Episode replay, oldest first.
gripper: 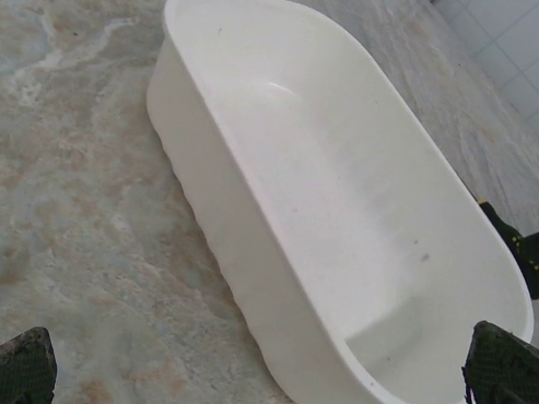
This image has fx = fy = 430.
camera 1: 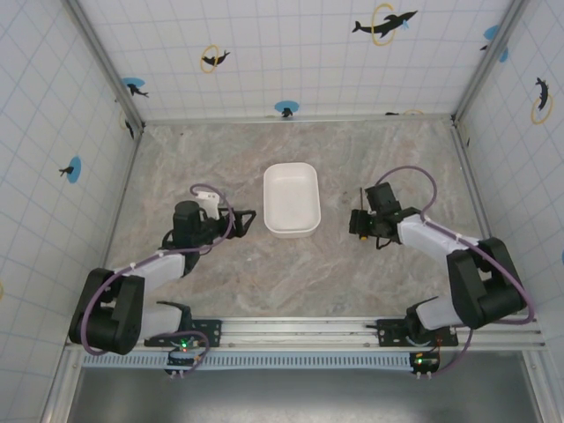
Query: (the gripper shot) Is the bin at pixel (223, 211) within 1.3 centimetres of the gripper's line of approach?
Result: no
